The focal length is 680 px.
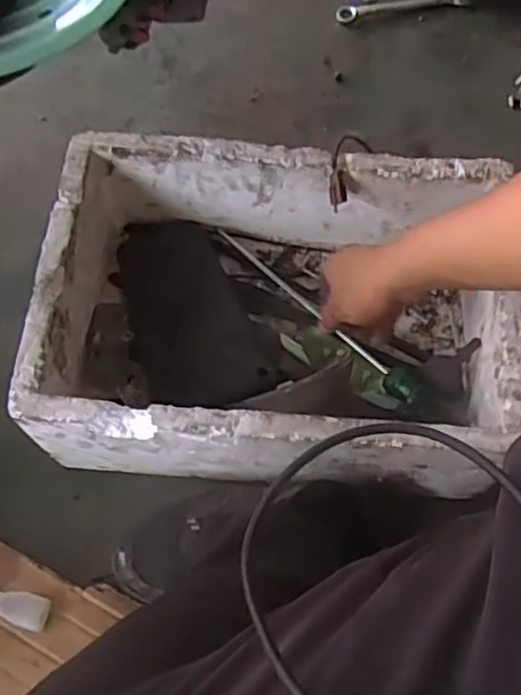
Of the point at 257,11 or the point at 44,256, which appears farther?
the point at 257,11

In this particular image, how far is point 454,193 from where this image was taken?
70.1 cm

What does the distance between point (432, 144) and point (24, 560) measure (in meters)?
0.686

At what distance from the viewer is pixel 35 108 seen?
2.939 feet

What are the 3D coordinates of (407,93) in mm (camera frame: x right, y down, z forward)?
(194, -332, 918)

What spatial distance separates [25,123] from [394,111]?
47.8cm

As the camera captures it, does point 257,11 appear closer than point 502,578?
No

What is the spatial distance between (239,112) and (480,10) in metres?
0.362

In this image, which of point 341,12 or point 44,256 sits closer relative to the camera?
point 44,256

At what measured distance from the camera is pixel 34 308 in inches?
24.46

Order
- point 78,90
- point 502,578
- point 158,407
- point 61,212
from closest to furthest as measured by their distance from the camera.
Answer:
point 502,578 → point 158,407 → point 61,212 → point 78,90

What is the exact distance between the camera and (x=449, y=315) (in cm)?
74.1

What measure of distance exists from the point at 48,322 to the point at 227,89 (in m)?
0.465

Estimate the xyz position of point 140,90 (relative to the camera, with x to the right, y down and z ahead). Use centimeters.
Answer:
(-15.8, -33.7, 92.5)

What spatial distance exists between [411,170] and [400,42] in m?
0.365

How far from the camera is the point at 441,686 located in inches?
10.71

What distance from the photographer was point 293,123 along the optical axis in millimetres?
922

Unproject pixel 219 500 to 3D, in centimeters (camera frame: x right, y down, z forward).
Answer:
(-3.9, 14.6, 63.5)

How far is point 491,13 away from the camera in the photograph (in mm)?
957

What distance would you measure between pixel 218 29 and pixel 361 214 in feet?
1.310

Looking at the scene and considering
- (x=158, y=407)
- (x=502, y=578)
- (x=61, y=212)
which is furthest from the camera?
(x=61, y=212)

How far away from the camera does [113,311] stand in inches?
29.10

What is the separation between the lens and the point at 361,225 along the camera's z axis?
0.765 meters
